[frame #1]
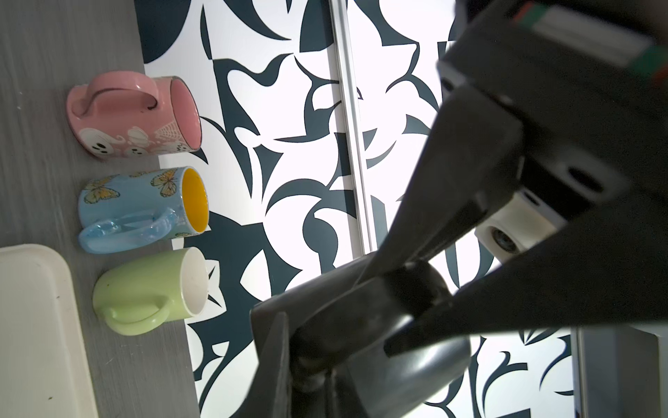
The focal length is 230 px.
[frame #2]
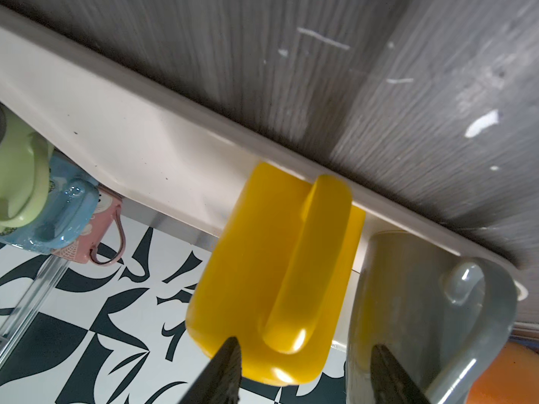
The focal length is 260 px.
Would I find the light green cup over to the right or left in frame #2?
Left
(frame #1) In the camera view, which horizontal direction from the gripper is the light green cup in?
Left
